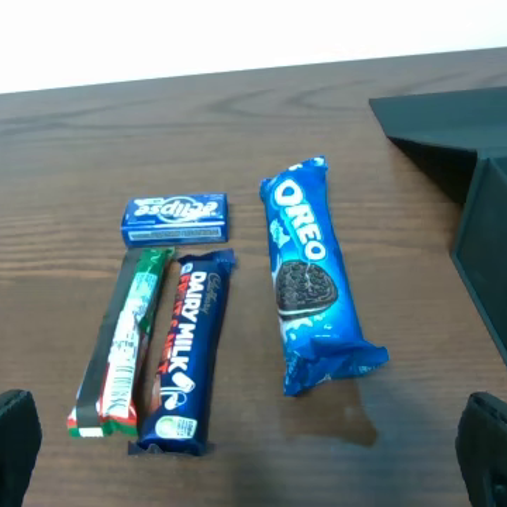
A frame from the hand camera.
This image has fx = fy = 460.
### the dark blue wrapper at (x=176, y=424) less than 20 cm from the end effector fingertips
Format: JSON
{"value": true}

### Advance the TCP 20 cm along its approach direction: would it remain short of the Oreo packet at (x=330, y=352)? Format: JSON
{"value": false}

### quick check: the Oreo packet at (x=330, y=352) left or right of the tool tip
Format: JSON
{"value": "right"}

